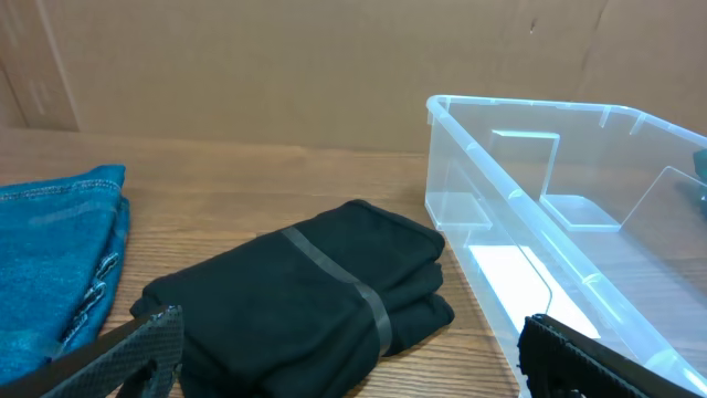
**Camera-to-point [34, 65] range? (Unit: mm)**
549

**How far would I have to move to get from point [350, 101] to point [327, 287] in a straight line? (Unit: mm)**
380

**What's the distance to point [405, 159] from the camera position? (Unit: mm)**
597

**Is the separation between point [327, 287] and the camera under 600mm?**
yes

**what is distance of point [73, 254] to the camera
(Unit: mm)**
283

